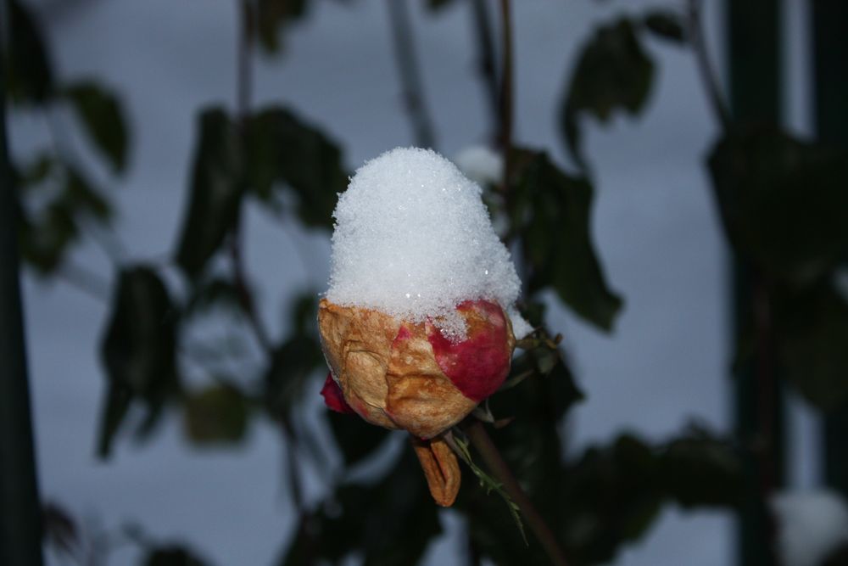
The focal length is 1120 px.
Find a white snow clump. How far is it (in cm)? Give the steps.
Pixel: (419, 243)
Endpoints: (348, 188), (531, 329)
Span in pixels = sqrt((531 - 348)**2 + (329 - 188)**2) = 231 px
Physical span ~ 4.2 cm
Depth = focal length * physical span / span in pixels = 1120 * 4.2 / 231 = 20.4 cm
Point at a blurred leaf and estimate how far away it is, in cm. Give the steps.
Pixel: (138, 352)
Endpoints: (106, 456), (148, 267)
Span in pixels = sqrt((148 - 106)**2 + (456 - 267)**2) = 194 px
Physical span ~ 5.7 cm
Depth = focal length * physical span / span in pixels = 1120 * 5.7 / 194 = 32.9 cm
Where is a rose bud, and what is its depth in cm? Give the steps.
Pixel: (417, 304)
Endpoints: (410, 148), (437, 502)
Span in pixels = sqrt((437 - 410)**2 + (502 - 148)**2) = 355 px
Physical span ~ 6.3 cm
Depth = focal length * physical span / span in pixels = 1120 * 6.3 / 355 = 19.9 cm
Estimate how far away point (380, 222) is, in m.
0.202
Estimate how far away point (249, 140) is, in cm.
36.3
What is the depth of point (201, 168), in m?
0.342
